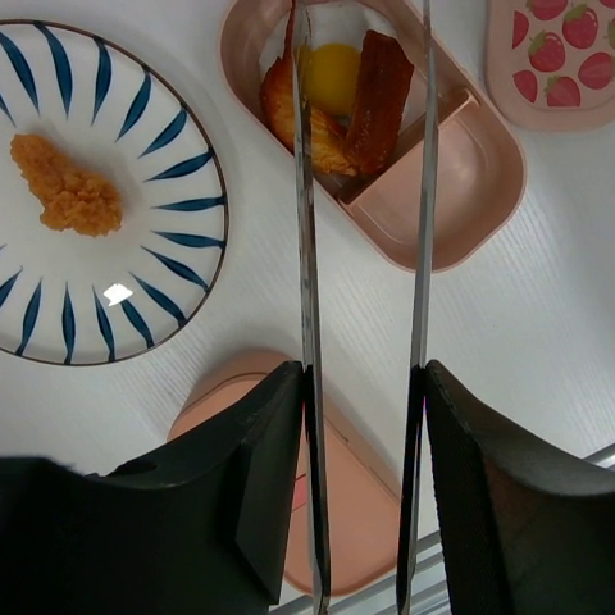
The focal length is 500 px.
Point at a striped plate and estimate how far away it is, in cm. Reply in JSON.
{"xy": [64, 297], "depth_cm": 32.4}
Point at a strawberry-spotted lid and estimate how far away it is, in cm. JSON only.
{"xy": [565, 58], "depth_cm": 30.3}
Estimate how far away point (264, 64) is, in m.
0.29
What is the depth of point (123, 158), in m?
0.30
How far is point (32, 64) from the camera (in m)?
0.28
